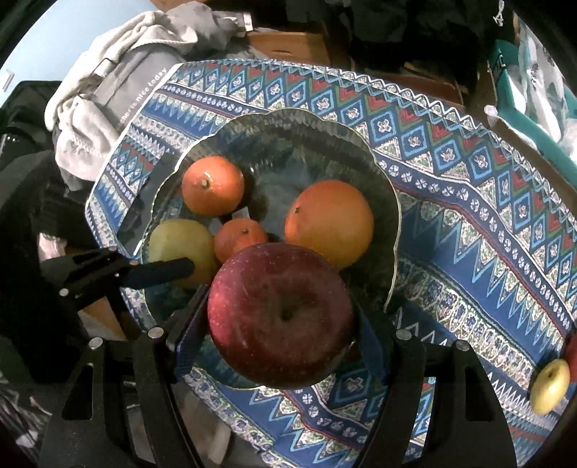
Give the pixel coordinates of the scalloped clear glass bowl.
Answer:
[392,215]

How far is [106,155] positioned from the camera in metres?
0.356

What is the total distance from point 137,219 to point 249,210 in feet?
0.611

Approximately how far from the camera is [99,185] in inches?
13.85

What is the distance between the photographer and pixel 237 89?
26.6 cm

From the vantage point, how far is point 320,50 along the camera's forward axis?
1.643 feet

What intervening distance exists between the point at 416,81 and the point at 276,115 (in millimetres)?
527

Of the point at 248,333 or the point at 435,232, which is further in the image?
the point at 435,232

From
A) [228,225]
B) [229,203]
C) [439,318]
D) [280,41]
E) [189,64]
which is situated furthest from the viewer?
[280,41]

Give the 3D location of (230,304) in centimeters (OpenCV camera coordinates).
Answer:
(-1.9, 2.8, 8.3)

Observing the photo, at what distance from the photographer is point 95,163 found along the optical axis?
35.2 cm

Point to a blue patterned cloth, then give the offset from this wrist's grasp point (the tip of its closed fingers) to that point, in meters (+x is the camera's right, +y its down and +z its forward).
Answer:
[468,223], offset (0.143, -0.043, -0.006)

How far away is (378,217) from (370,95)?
5.80 inches

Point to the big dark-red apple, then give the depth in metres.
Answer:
[281, 317], 0.082 metres

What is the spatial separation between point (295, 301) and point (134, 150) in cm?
42.2

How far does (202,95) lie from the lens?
300 millimetres

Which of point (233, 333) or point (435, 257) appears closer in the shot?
point (233, 333)

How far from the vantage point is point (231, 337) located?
7.9 cm

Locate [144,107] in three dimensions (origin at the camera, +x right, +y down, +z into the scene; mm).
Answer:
(-281, -262, 345)

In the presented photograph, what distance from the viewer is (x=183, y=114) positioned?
0.312m
